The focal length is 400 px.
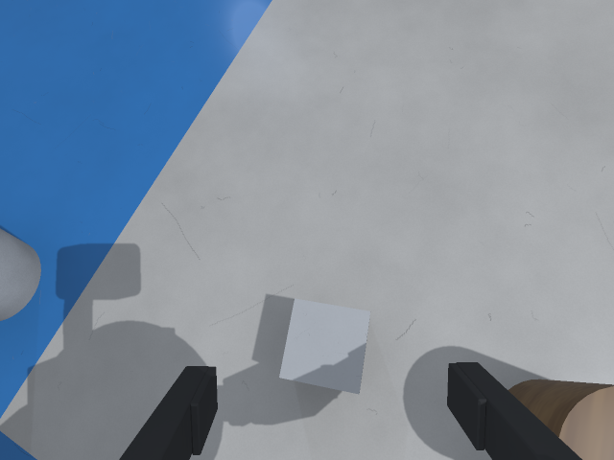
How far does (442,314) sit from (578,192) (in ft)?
0.351

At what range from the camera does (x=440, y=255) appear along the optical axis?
0.742 ft

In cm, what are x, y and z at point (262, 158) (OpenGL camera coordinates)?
(-3.0, 4.7, -26.3)

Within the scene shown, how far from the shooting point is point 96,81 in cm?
30.5

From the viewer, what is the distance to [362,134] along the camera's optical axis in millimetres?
258

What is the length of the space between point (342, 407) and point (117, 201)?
194 mm

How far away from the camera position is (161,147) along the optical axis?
0.909 ft

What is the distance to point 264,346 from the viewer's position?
0.223 meters

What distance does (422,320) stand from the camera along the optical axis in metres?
0.216

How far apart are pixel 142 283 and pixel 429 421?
18.1cm

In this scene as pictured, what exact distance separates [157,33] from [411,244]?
0.256 m

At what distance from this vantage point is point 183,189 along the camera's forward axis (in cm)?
26.3

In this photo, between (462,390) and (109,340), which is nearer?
(462,390)

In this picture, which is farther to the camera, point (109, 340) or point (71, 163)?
point (71, 163)

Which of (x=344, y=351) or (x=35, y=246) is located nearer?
(x=344, y=351)

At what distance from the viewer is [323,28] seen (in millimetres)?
291

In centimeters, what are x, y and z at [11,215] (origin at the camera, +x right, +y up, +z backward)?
(-20.5, 1.0, -27.6)
